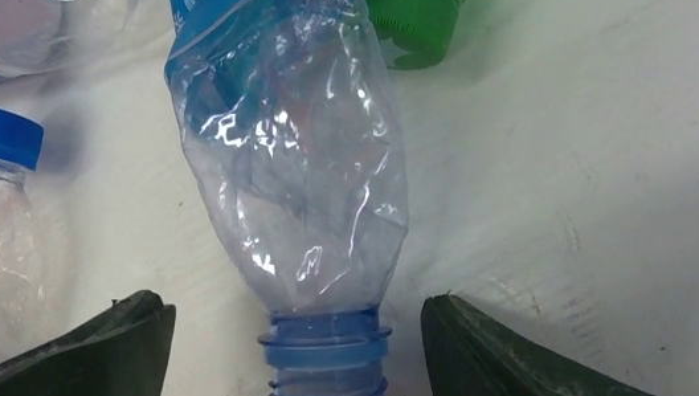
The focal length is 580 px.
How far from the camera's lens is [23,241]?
0.202 metres

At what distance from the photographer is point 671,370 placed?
133mm

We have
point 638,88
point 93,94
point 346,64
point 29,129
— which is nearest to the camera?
point 346,64

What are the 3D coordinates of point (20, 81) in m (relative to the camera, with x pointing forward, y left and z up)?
(0.227, 0.134, 0.048)

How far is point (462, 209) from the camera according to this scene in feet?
0.517

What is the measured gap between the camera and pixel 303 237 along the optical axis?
132 millimetres

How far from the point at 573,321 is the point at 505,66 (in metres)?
0.069

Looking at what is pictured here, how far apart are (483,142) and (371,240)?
0.047m

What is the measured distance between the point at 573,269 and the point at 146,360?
0.344 ft

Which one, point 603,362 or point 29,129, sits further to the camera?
point 29,129

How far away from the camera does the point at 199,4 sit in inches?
5.37

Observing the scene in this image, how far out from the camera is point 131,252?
193 mm

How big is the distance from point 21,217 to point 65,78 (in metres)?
0.057

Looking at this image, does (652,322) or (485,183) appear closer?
(652,322)

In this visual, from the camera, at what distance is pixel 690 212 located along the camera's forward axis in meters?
0.139

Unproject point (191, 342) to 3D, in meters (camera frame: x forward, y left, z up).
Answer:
(0.178, 0.051, -0.046)

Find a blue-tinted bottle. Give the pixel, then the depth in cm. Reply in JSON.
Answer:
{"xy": [301, 155], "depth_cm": 13.0}

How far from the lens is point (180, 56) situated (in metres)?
0.137
